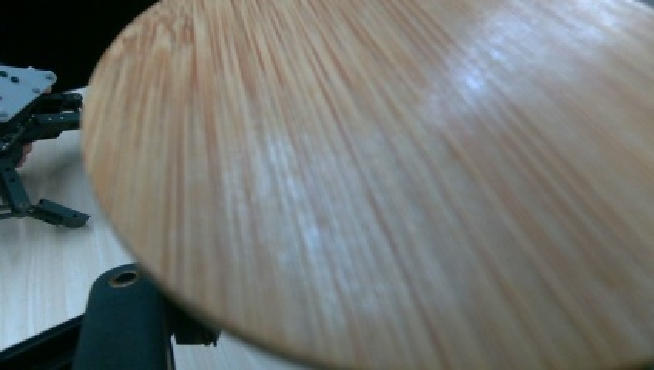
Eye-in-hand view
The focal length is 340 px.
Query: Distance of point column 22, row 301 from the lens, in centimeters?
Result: 27.4 centimeters
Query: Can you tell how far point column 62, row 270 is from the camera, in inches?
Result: 11.5 inches
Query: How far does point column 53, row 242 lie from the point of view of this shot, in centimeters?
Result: 30.7 centimeters
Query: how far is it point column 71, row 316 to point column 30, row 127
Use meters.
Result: 0.175 meters
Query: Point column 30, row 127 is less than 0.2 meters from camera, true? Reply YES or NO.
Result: NO
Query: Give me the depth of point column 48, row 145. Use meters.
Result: 0.383 meters
